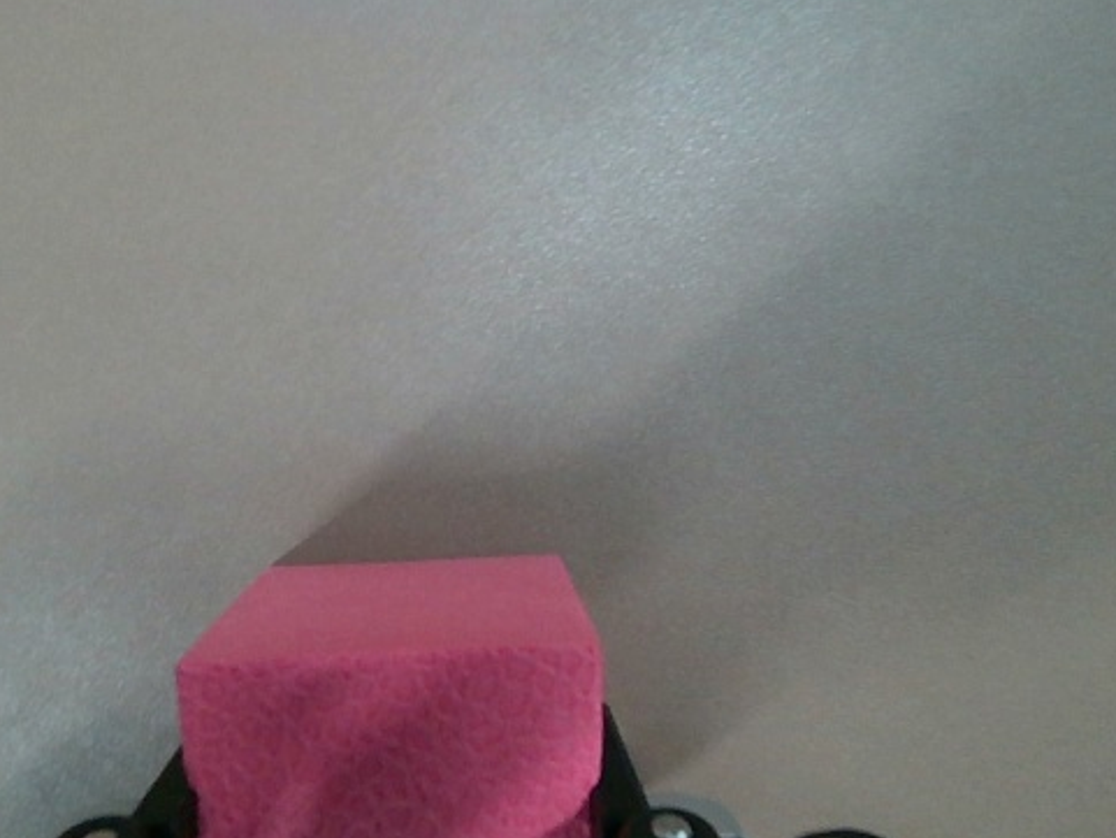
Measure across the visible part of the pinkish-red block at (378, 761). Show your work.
Physical span ≈ 5.7 cm
Edge pixels: (186, 761), (597, 761)
Apparent span = 597 − 186 = 411 px
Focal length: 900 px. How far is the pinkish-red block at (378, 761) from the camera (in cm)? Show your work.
Distance from the camera = focal length × physical span ÷ apparent span = 900 × 5.7 ÷ 411 = 12.5 cm
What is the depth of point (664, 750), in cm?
18.3
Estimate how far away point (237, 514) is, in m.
0.181
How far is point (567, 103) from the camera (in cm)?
17.8
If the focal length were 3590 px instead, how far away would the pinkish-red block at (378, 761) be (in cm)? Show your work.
Distance from the camera = focal length × physical span ÷ apparent span = 3590 × 5.7 ÷ 411 = 49.8 cm
